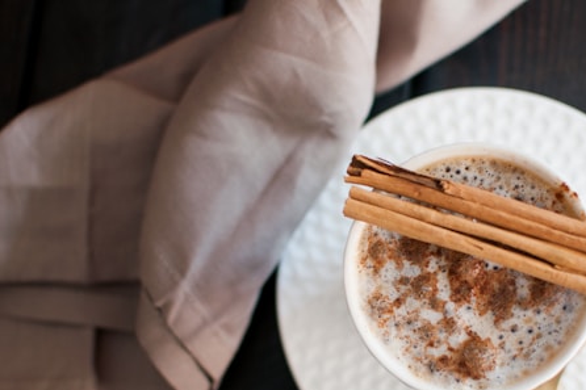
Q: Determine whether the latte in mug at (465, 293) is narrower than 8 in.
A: Yep
